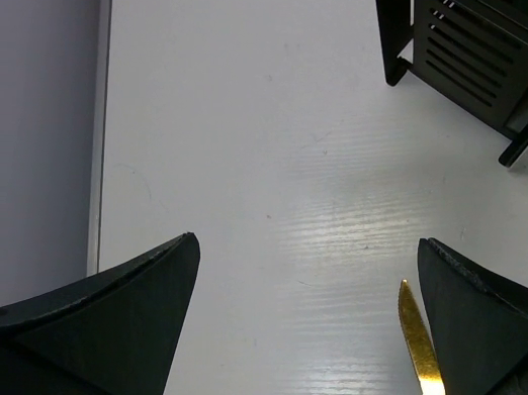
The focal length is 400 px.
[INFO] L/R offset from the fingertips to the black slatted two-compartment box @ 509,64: right 10 centimeters
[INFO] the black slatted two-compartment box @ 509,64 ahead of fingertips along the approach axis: 9 centimeters
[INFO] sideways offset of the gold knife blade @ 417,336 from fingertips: right 7 centimeters
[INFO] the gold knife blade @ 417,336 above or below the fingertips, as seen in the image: below
